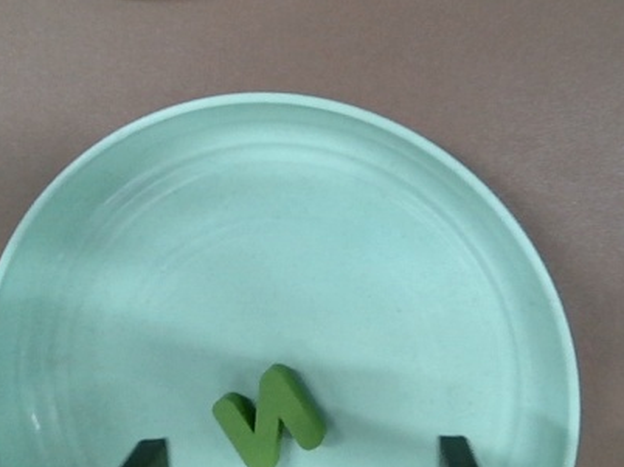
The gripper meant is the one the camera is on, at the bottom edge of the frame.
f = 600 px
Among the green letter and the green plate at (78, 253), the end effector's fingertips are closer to the green letter.
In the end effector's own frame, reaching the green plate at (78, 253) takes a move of 8.1 cm left, 4.9 cm up and 5.2 cm forward.
